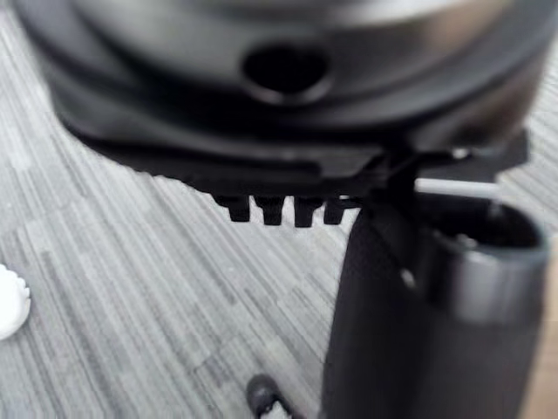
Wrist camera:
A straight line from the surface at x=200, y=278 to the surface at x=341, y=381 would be 0.521 m long.
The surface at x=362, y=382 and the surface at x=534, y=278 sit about 0.041 m from each other.
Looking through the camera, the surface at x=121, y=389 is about 0.448 m away.
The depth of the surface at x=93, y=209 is 0.600 m.
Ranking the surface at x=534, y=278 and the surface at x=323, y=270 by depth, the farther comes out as the surface at x=323, y=270.
